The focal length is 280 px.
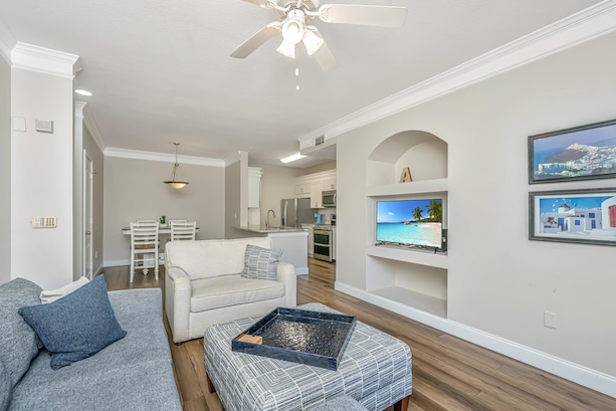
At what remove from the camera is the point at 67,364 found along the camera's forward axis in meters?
1.40

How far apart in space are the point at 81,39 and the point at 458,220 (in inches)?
145

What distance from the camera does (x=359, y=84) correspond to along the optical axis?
10.1ft

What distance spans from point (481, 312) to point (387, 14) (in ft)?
8.44

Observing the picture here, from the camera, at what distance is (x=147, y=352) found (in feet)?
5.02

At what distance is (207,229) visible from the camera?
7255 millimetres

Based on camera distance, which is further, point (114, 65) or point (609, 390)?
point (114, 65)

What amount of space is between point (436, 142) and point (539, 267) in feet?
6.33

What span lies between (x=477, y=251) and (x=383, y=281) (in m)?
1.62

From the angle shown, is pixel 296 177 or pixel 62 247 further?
pixel 296 177

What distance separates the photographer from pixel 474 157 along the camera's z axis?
2688 millimetres

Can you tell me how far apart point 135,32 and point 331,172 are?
17.2 feet

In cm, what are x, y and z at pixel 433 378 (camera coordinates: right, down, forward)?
(93, 127, 208)

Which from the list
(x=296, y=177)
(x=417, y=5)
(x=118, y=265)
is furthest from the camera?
(x=296, y=177)

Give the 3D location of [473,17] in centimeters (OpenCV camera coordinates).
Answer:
(118, -134, 201)

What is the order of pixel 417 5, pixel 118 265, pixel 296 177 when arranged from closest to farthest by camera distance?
pixel 417 5, pixel 118 265, pixel 296 177

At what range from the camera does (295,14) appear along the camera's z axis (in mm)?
1564

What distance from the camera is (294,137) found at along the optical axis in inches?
206

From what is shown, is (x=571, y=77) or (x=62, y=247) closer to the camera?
(x=571, y=77)

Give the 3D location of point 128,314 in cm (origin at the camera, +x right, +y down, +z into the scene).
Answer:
(-128, 77, 202)

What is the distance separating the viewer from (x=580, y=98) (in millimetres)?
2062

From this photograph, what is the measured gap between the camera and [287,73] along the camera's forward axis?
283cm

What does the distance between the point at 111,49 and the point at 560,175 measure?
3762 mm
